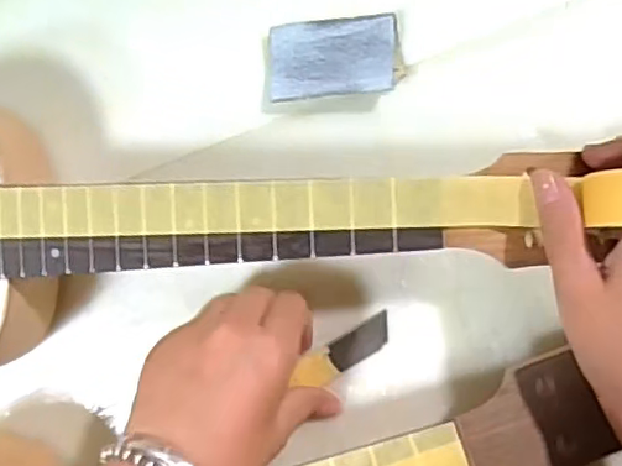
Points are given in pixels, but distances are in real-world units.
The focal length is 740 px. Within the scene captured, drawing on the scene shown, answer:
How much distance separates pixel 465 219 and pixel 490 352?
0.09m

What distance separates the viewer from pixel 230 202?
0.35 m

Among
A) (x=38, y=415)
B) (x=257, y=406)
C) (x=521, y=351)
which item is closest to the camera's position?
(x=257, y=406)

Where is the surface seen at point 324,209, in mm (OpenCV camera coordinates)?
(6, -11, 350)

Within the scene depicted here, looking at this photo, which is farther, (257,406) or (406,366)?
(406,366)

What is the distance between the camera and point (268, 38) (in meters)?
0.41

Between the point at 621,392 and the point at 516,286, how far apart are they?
0.10m

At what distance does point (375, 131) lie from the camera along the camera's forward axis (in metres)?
0.40

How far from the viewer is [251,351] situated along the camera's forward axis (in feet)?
1.11

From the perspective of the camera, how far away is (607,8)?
40.2 cm

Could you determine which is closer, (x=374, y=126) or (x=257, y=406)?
(x=257, y=406)

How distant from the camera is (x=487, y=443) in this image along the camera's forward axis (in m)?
0.35

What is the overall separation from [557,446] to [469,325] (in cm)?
7.6

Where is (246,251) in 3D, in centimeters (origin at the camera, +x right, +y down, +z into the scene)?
(-3.0, 0.9, 35.2)

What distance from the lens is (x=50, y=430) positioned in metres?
0.43

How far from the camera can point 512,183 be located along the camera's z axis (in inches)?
13.68

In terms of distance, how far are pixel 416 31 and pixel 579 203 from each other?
0.14m

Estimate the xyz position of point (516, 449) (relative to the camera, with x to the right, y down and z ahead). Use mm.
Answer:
(99, 104, 352)

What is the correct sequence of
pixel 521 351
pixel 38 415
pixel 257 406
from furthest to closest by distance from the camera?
pixel 38 415
pixel 521 351
pixel 257 406

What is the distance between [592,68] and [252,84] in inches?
7.35

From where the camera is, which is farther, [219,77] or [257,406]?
[219,77]

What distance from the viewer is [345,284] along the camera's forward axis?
411 mm

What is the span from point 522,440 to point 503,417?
14 millimetres
